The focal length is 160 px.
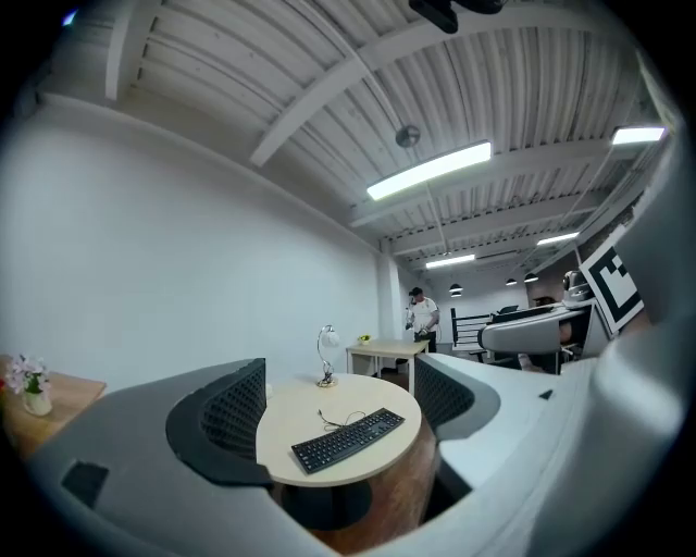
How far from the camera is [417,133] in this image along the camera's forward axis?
923 mm

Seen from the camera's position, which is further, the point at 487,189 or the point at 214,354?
the point at 487,189

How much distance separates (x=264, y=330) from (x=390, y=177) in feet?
6.003

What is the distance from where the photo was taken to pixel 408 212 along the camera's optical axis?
2.849 m

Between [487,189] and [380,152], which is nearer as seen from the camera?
[380,152]

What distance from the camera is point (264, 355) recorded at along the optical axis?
4.503 feet

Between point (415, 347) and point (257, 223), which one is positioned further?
point (415, 347)

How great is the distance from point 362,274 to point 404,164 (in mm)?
1933

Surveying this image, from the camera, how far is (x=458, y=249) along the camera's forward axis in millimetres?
4530

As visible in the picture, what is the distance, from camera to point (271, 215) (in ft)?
5.390

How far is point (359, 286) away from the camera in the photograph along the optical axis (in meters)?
2.904

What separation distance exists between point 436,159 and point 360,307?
7.790 ft

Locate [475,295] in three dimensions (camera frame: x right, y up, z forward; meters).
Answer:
(4.585, -0.679, 4.869)

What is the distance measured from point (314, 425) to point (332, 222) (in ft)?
7.712

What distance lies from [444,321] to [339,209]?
5.447m

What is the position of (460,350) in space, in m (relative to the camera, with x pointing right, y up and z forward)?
(3.429, -2.229, 4.055)

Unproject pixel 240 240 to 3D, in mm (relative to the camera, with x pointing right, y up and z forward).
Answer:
(-957, 323, 1345)

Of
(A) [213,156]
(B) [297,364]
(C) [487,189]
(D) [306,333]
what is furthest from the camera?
(C) [487,189]

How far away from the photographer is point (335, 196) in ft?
7.891

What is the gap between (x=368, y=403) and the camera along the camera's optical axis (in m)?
0.723

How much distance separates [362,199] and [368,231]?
91.5cm

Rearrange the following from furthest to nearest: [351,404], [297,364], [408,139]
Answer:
[297,364] > [408,139] > [351,404]

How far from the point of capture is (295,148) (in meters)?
1.534
